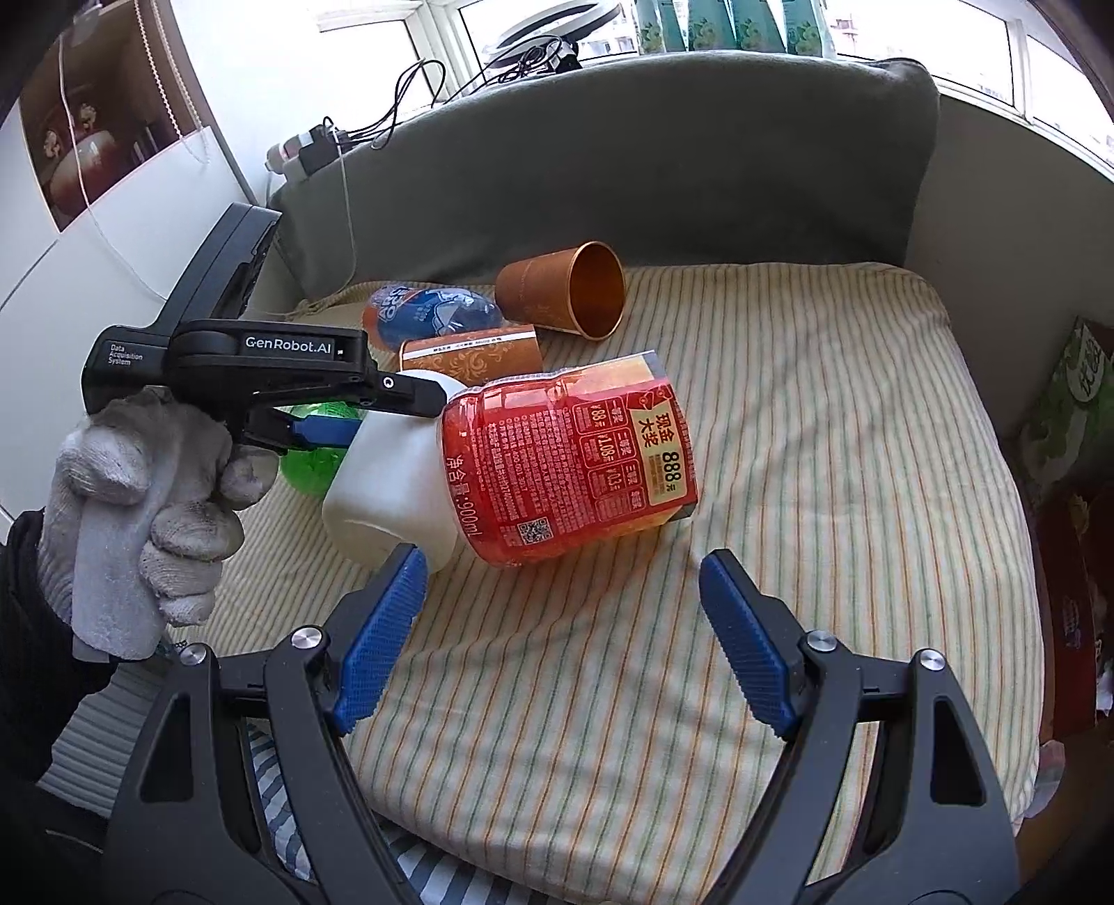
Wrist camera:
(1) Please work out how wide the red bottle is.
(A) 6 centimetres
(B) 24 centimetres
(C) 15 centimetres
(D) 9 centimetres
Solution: (D) 9 centimetres
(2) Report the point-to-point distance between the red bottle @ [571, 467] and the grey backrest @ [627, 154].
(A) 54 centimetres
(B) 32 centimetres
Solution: (B) 32 centimetres
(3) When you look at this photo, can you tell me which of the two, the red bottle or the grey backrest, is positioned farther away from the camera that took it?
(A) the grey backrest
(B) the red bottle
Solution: (A) the grey backrest
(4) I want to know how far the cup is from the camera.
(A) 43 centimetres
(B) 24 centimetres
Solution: (B) 24 centimetres
